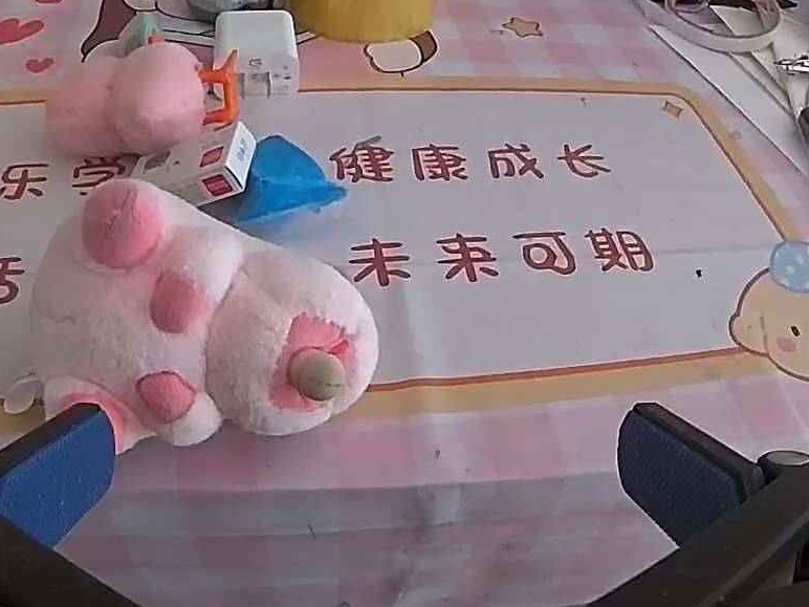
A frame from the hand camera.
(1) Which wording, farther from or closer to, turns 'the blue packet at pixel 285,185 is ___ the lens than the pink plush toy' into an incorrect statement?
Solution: closer to
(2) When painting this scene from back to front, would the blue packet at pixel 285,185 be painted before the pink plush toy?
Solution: yes
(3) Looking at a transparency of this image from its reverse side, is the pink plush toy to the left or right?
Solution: right
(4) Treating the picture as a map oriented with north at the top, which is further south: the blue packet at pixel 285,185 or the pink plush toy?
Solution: the pink plush toy
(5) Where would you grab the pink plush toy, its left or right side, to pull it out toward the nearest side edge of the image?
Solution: left
